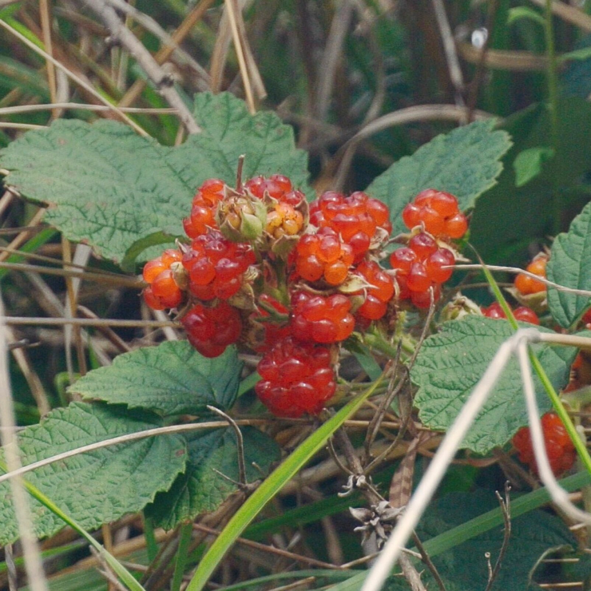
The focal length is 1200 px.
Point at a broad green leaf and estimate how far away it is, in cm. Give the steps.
Location: (165, 379)
Endpoints: (68, 389), (239, 377)
Size in the image = sqrt((239 - 68)^2 + (389 - 377)^2) = 171 px
Actual size: about 3.0 cm
Distance = focal length * actual size / size in the image = 1200 * 3.0 / 171 = 21.1 cm
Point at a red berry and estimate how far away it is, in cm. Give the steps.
Location: (351, 218)
Endpoints: (310, 204), (389, 231)
Size in the image = sqrt((389 - 310)^2 + (231 - 204)^2) = 83 px
Actual size: about 1.3 cm
Distance = focal length * actual size / size in the image = 1200 * 1.3 / 83 = 18.8 cm
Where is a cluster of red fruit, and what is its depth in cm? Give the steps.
Location: (297, 276)
Endpoints: (146, 302), (462, 233)
Size in the image = sqrt((462 - 146)^2 + (302 - 233)^2) = 323 px
Actual size: about 5.0 cm
Distance = focal length * actual size / size in the image = 1200 * 5.0 / 323 = 18.6 cm
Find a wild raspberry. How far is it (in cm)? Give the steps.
Location: (295, 378)
Endpoints: (264, 404), (328, 351)
Size in the image = sqrt((328 - 264)^2 + (404 - 351)^2) = 83 px
Actual size: about 1.3 cm
Distance = focal length * actual size / size in the image = 1200 * 1.3 / 83 = 18.8 cm
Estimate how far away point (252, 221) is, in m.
0.176
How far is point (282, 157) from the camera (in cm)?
23.4
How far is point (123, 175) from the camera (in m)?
0.229
